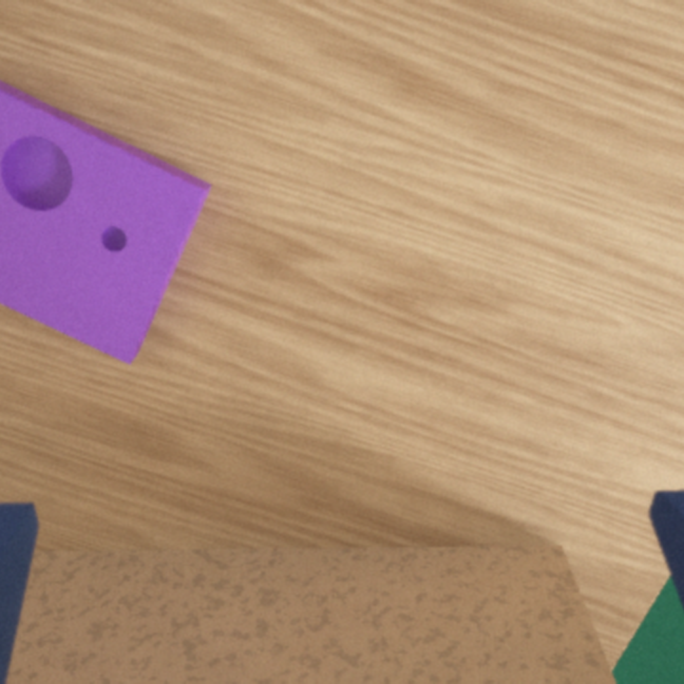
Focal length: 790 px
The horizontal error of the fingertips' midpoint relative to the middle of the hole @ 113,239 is 8 cm.
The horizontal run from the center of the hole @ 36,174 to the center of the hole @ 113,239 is 3 cm.
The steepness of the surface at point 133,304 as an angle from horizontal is 0°.
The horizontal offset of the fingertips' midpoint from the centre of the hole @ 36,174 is 11 cm.
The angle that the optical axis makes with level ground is 69°.
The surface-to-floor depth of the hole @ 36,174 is 1 cm.
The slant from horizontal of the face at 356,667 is 90°.
